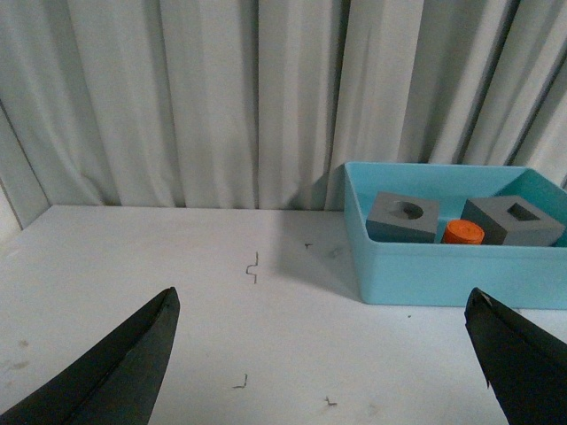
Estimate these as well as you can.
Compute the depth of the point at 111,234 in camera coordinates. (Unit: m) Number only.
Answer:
0.587
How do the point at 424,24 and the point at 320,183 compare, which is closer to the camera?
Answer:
point at 424,24
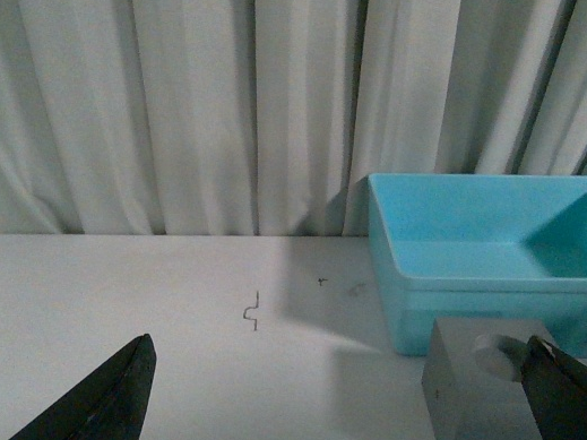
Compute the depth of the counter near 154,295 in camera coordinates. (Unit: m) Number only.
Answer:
0.538
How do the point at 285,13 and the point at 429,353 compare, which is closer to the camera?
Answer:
point at 429,353
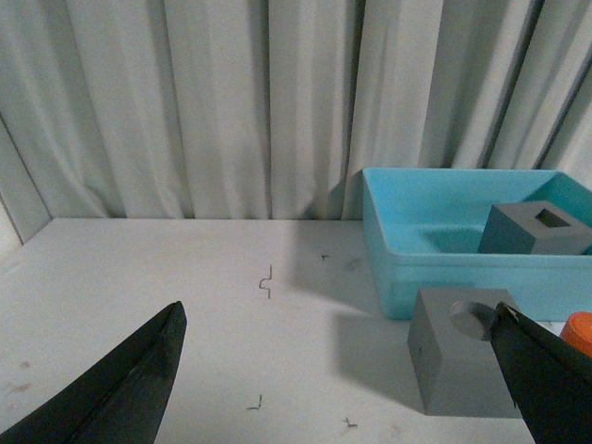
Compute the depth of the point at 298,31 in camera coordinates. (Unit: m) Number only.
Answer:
0.475
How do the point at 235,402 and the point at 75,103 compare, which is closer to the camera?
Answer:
point at 235,402
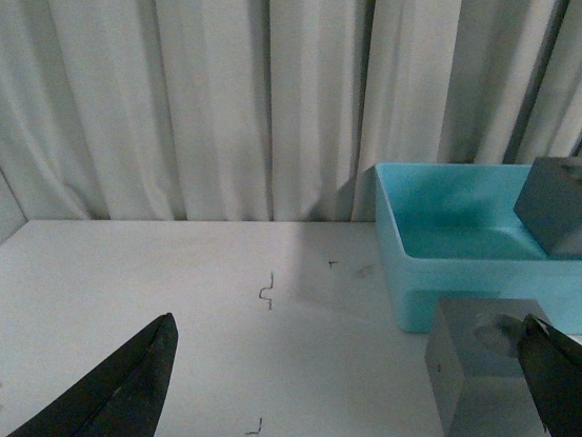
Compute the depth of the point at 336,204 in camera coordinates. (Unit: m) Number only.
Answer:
0.640
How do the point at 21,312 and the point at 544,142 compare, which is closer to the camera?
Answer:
point at 21,312
